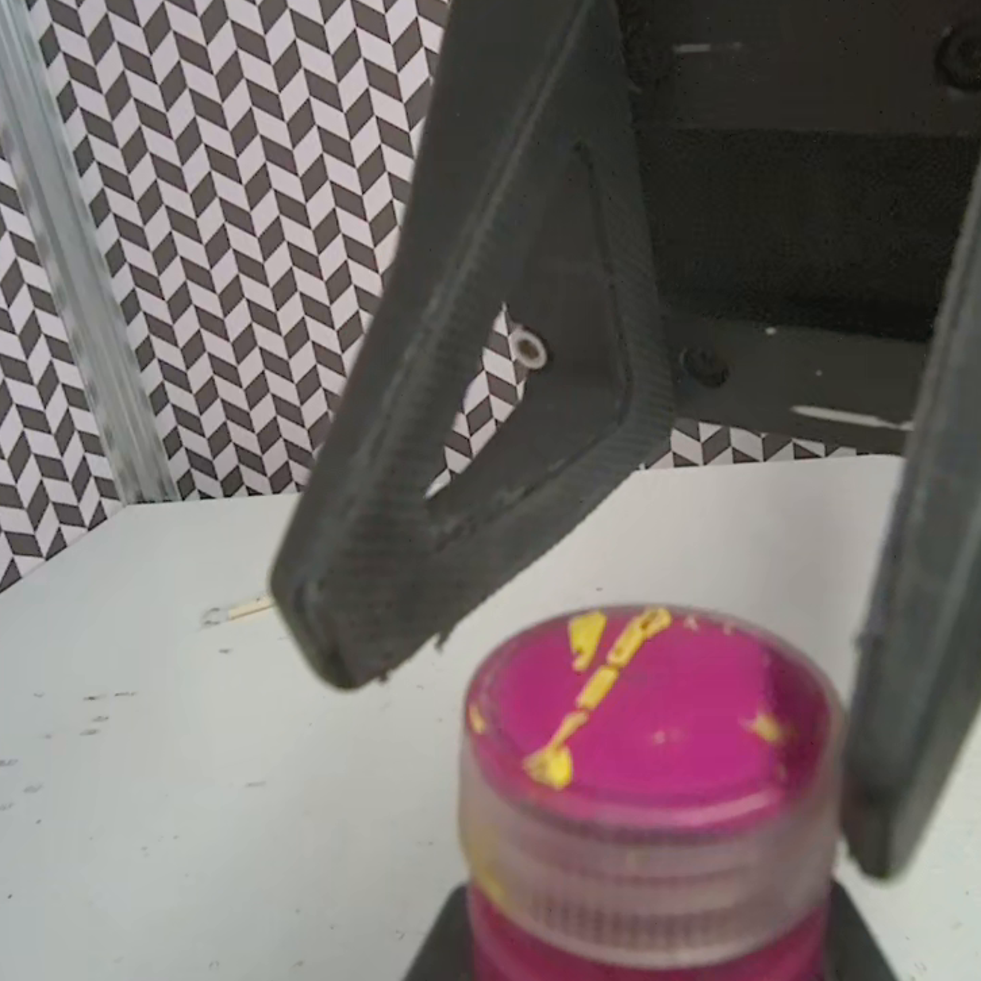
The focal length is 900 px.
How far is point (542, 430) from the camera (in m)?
0.126
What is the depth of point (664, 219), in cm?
13.5
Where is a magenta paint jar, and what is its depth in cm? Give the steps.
Location: (650, 724)
Edges: (472, 875), (830, 875)
Apparent span = 830 − 472 = 358 px
True span ≈ 2.8 cm
Depth = focal length × true span / apparent span = 900 × 2.8 / 358 = 7.0 cm
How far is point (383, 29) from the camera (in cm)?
65.9
